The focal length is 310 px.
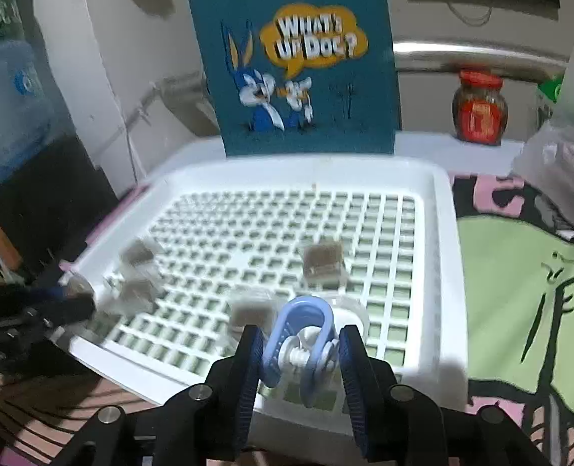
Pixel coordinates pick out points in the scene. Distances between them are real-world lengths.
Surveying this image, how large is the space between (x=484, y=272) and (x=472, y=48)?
359 mm

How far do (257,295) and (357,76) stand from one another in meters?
0.296

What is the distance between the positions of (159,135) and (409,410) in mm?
606

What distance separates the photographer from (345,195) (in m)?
0.285

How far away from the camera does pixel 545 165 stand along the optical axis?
220 mm

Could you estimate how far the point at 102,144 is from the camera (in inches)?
19.87

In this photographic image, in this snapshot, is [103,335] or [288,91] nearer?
[103,335]

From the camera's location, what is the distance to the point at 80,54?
1.267 feet

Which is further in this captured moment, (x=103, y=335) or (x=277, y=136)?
(x=277, y=136)

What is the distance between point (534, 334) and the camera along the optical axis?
0.456 ft

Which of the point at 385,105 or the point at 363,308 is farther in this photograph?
the point at 385,105

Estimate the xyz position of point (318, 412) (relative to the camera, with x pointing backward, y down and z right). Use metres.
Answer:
(-0.133, 0.088, 0.015)

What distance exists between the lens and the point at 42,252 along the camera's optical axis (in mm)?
390

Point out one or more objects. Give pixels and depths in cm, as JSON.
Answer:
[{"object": "red-lidded jar", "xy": [480, 106], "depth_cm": 32.7}, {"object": "white slotted tray", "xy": [446, 269], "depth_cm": 16.0}]

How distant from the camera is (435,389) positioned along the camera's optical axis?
4.34 inches

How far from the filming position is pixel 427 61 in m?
0.372

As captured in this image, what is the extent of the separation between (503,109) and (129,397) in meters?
0.509

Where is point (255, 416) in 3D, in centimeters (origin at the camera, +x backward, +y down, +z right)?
(-11.4, 7.8, -1.4)
